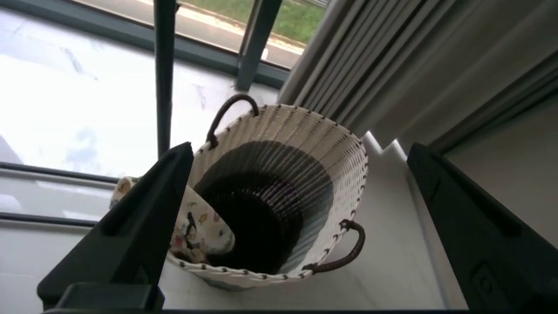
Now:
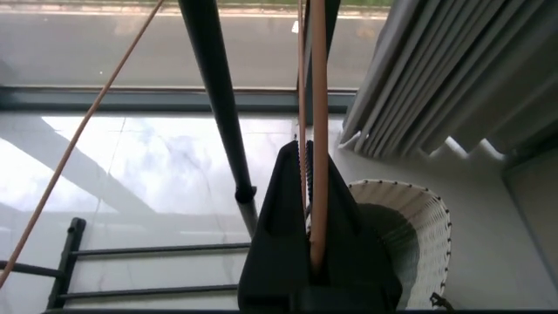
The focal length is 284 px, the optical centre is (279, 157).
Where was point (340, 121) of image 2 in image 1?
[275, 95]
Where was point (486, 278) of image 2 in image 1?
[383, 261]
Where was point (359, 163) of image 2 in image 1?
hidden
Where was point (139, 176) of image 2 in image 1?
[28, 87]
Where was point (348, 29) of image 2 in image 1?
out of view
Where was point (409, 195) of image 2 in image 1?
[332, 139]
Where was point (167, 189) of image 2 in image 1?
[62, 109]
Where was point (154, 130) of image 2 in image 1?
[65, 46]
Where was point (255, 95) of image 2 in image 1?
[195, 46]
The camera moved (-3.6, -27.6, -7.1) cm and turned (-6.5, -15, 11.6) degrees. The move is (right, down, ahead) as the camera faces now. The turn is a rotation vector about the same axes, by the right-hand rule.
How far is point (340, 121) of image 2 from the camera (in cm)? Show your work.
Match in image 1: (275, 95)
Lens distortion: small
With the camera's turn undone = (275, 95) rotated by (6.5, 15, -11.6) degrees = (335, 53)
Disparity in y = 53 - 121 = -68 px
Pixels from centre = 53 - 157 = -104 px
Depth = (focal length · move down - pixels from centre · move ahead) / disparity = (284 · (-27.6) - (-104) · (-7.1)) / (-68) = (-7838.4 - 738.4) / (-68) = -8576.8 / (-68) = 126.1 cm
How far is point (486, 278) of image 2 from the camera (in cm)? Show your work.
Match in image 1: (383, 261)
Lens distortion: small
With the camera's turn undone = (383, 261) rotated by (6.5, 15, -11.6) degrees = (492, 205)
Disparity in y = 205 - 278 = -73 px
Pixels from centre = 205 - 157 = 48 px
Depth = (focal length · move down - pixels from centre · move ahead) / disparity = (284 · (-27.6) - 48 · (-7.1)) / (-73) = (-7838.4 - (-340.8)) / (-73) = -7497.6 / (-73) = 102.7 cm
